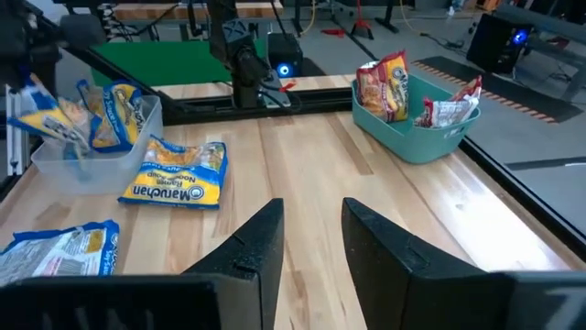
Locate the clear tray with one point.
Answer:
(92, 151)

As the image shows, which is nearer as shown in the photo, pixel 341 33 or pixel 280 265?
pixel 280 265

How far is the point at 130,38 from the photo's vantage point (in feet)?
4.691

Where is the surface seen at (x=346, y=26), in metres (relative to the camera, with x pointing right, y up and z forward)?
(0.773, 1.920, 4.195)

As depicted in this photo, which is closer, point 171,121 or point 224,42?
point 224,42

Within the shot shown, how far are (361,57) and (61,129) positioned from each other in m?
3.318

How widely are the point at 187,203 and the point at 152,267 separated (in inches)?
3.45

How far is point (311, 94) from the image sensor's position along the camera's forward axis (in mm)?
647

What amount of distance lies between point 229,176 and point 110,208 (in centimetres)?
16.6

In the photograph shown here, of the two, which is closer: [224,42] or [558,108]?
[224,42]

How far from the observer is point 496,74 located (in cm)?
298.3

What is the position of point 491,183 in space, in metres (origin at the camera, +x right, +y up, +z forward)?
(0.310, -0.032, 0.462)

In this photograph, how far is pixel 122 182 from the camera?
420 mm

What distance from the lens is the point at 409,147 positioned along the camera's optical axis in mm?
474

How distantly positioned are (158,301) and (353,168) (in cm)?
46.4

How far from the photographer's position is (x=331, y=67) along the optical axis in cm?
304.9

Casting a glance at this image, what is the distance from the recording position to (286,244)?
368mm

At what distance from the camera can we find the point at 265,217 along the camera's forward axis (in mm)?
87
